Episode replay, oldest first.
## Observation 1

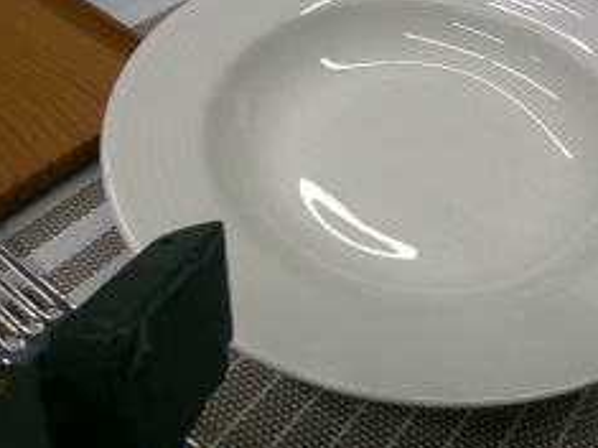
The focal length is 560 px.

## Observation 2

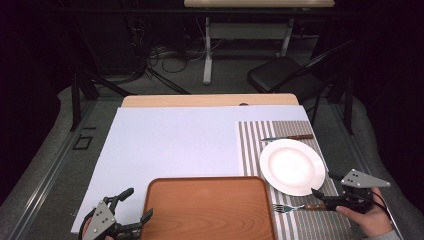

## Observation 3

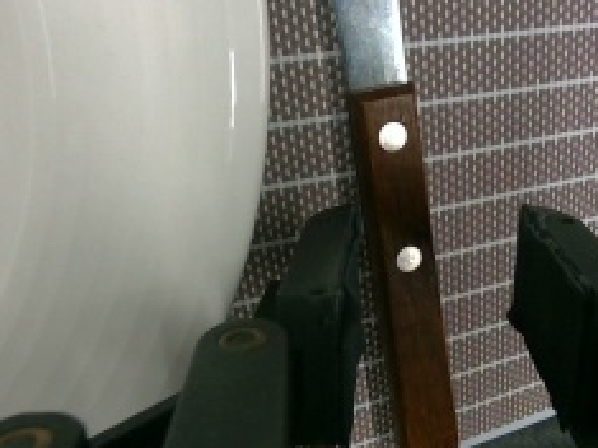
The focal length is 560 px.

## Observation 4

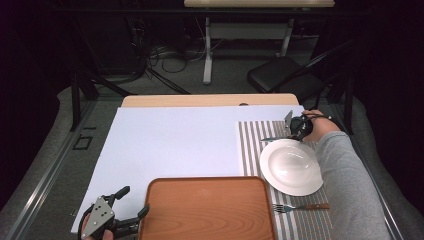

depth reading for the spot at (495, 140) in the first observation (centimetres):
21
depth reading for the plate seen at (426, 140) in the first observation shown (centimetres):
21
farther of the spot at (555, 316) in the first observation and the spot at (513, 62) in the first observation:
spot at (513, 62) in the first observation
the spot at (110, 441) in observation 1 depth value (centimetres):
7
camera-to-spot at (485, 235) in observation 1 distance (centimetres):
19
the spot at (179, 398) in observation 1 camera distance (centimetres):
8
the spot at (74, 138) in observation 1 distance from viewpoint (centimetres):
23
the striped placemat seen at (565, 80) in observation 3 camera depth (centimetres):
12
